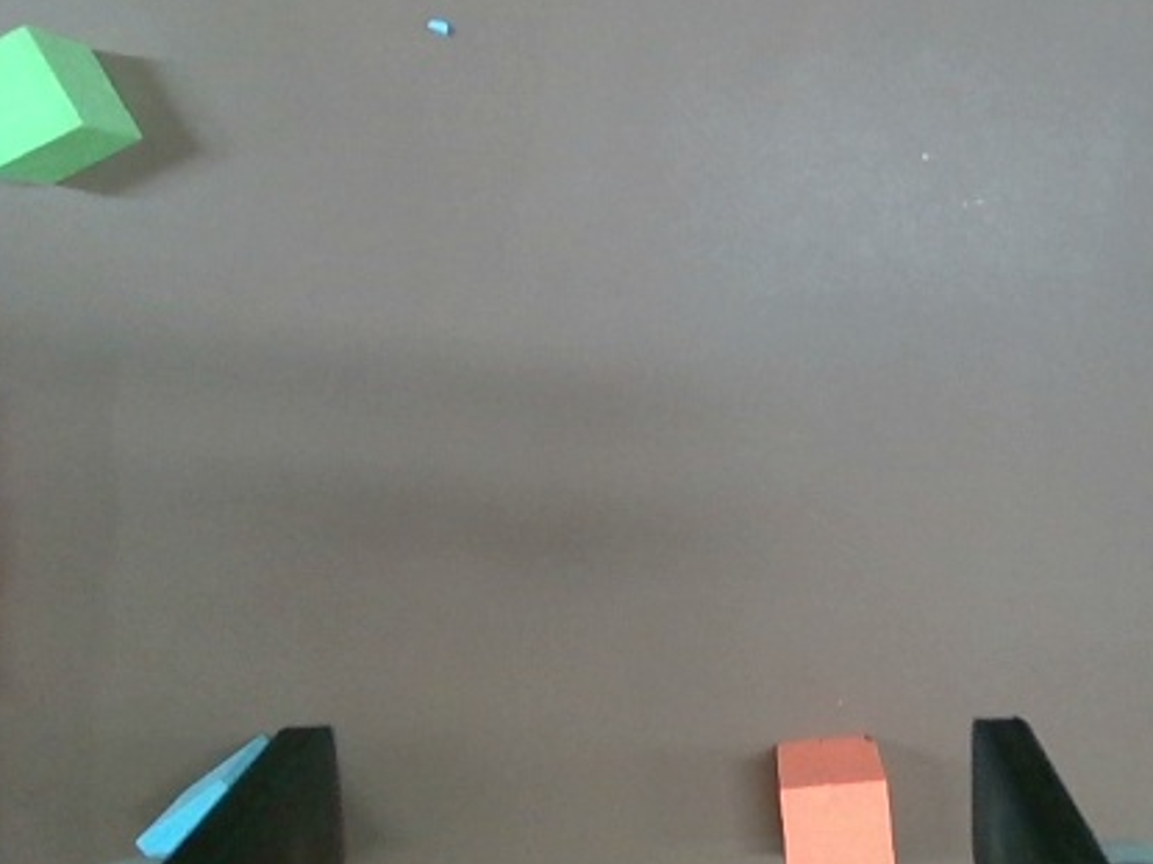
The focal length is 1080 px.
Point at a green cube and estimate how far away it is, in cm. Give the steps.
Location: (34, 104)
Opposite edges: (0, 40), (71, 173)
Size in pixels = sqrt((71 - 0)^2 + (173 - 40)^2) = 151 px
Physical size: about 7.6 cm
Depth = focal length * physical size / size in pixels = 1080 * 7.6 / 151 = 54.4 cm
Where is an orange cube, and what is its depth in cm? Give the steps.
Location: (829, 776)
Opposite edges: (782, 818), (887, 808)
Size in pixels = sqrt((887 - 782)^2 + (818 - 808)^2) = 105 px
Physical size: about 5.8 cm
Depth = focal length * physical size / size in pixels = 1080 * 5.8 / 105 = 59.7 cm
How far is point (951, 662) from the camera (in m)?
0.645
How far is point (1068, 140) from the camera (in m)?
0.622
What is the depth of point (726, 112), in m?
0.620
